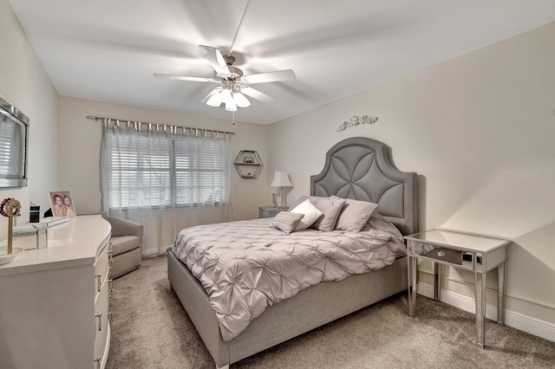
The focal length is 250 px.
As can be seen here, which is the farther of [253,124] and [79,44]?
[253,124]

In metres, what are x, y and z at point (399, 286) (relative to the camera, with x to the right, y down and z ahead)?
(1.27, 1.07, 2.63)

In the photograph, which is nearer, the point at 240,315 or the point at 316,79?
the point at 240,315

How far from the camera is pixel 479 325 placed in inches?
72.6

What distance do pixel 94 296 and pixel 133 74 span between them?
2.47 metres

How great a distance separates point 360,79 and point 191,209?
3331 millimetres

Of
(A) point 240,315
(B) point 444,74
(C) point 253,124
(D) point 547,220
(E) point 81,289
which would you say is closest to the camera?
(E) point 81,289

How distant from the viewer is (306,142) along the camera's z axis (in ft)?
14.1

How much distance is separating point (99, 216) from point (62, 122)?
1.78 metres

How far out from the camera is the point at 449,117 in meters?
2.53

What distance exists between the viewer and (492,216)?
7.42 feet

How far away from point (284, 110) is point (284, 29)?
2.30 m

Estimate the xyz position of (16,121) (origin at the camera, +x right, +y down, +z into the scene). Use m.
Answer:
(-1.81, -0.44, 1.74)

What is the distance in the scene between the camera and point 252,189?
5.16 metres

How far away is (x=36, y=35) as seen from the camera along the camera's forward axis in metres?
2.06

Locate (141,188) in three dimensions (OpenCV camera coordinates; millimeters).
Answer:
(-2156, 62, 3996)

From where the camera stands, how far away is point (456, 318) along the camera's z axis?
7.38 feet

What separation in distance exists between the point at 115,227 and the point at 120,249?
1.67 ft

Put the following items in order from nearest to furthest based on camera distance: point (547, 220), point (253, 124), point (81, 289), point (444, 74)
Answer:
point (81, 289)
point (547, 220)
point (444, 74)
point (253, 124)

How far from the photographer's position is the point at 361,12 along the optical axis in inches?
71.5

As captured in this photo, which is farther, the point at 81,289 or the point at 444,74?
the point at 444,74

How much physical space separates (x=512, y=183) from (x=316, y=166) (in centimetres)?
238

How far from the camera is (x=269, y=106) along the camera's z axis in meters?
4.08
